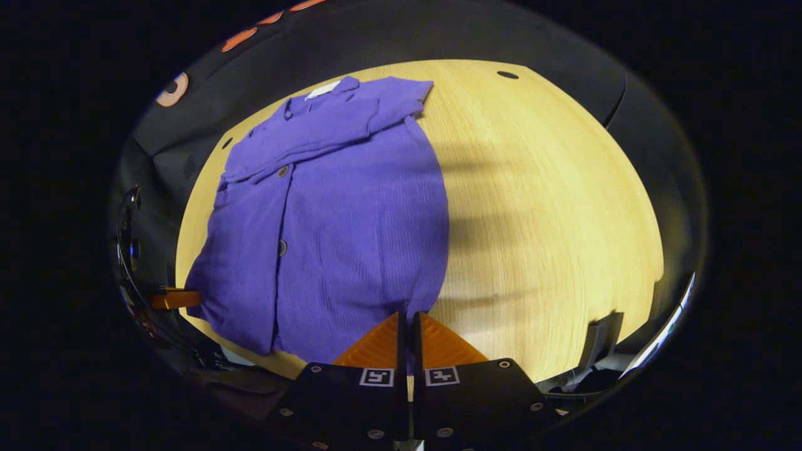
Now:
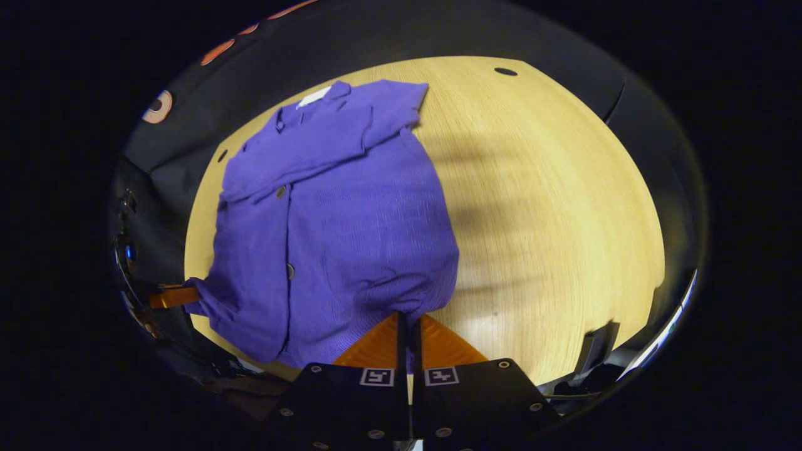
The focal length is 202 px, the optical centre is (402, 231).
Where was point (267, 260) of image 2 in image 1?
[261, 237]
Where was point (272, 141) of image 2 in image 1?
[279, 126]
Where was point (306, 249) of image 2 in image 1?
[301, 225]
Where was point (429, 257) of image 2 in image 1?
[426, 235]
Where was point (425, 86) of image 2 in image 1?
[430, 83]
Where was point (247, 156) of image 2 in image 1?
[253, 140]
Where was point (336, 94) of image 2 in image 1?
[345, 87]
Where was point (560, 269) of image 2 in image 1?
[559, 255]
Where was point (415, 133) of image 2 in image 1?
[418, 122]
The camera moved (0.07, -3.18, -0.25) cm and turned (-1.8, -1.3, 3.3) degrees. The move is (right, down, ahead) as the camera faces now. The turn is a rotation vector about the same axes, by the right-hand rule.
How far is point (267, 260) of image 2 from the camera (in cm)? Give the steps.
Match in image 1: (261, 237)
Lens distortion: too large to triangulate
Depth by eye ≈ 22.3 cm
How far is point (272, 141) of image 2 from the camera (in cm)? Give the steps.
Match in image 1: (279, 126)
Lens distortion: too large to triangulate
Depth by eye ≈ 31.2 cm
